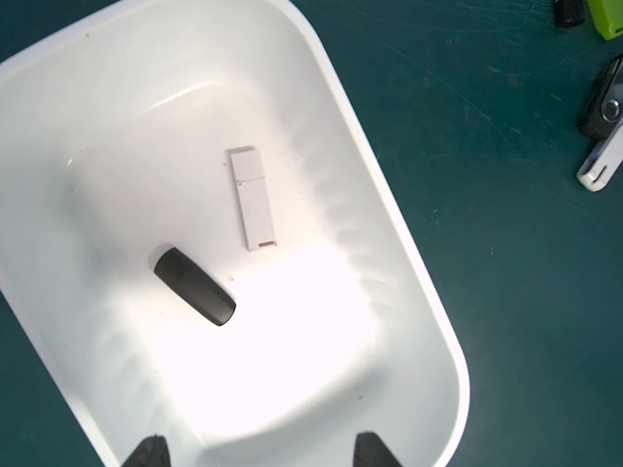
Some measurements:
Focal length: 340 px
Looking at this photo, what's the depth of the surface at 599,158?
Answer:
roughly 268 millimeters
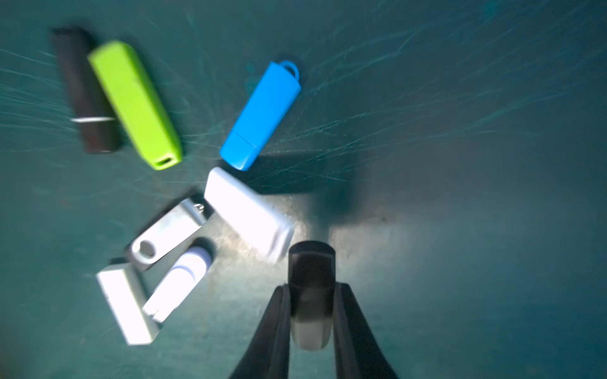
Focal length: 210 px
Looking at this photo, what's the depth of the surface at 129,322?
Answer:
roughly 149 millimeters
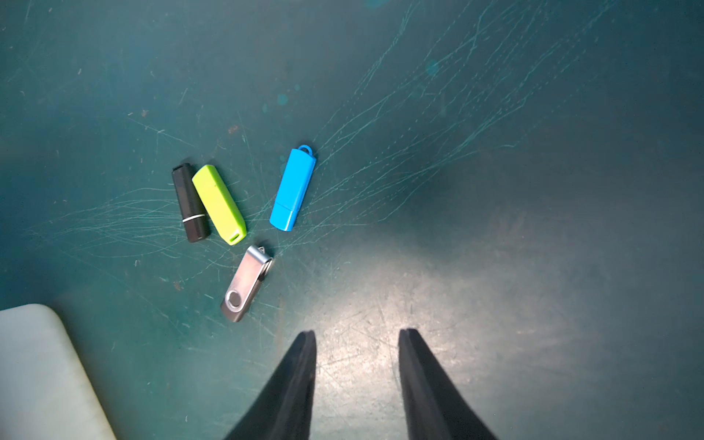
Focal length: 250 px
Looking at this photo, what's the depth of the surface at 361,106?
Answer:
roughly 157 millimeters
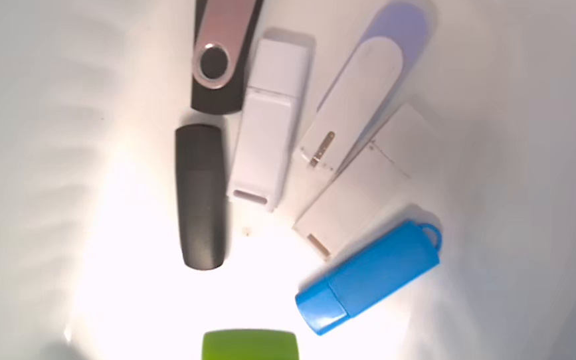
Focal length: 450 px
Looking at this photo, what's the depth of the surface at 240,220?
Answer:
roughly 172 millimeters
